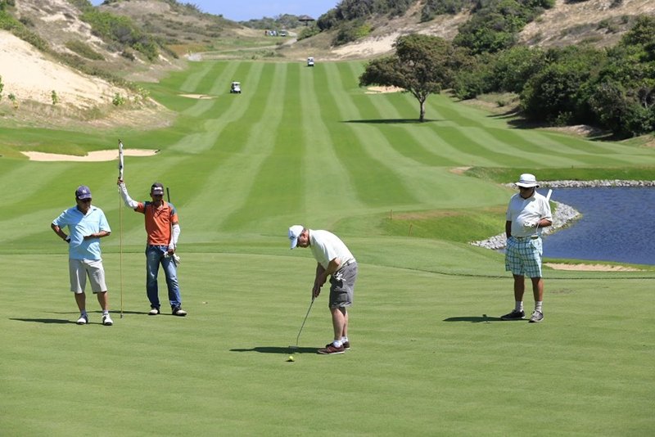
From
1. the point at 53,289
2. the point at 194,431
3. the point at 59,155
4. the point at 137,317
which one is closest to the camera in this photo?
the point at 194,431

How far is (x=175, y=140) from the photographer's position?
243 feet

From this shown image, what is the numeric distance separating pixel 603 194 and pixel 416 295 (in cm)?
3808

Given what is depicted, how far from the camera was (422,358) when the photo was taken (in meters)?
13.8

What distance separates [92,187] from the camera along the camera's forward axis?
47.6 metres

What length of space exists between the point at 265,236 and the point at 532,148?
39.9 meters

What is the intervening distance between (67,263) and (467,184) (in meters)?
30.9

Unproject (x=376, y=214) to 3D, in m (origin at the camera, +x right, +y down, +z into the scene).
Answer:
(1.99, -0.15, 41.56)

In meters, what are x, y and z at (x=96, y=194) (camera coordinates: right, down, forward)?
(-10.48, -1.09, 46.06)

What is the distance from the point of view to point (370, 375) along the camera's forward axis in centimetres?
1296

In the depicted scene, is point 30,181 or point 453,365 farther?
point 30,181

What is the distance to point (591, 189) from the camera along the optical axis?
188 feet

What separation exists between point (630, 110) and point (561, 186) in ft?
71.5

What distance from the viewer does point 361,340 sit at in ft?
50.3

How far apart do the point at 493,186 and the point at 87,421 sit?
4361 centimetres

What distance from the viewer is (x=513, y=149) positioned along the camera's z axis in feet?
231

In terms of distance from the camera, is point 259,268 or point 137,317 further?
point 259,268

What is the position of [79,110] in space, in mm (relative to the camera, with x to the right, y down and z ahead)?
(-19130, -8379, 78500)

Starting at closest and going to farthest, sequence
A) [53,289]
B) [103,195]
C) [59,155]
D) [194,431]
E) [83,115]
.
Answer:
[194,431]
[53,289]
[103,195]
[59,155]
[83,115]

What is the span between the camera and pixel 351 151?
2717 inches

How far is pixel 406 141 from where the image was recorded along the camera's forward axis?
245ft

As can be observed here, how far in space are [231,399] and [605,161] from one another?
54428 millimetres

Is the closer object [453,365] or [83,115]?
[453,365]
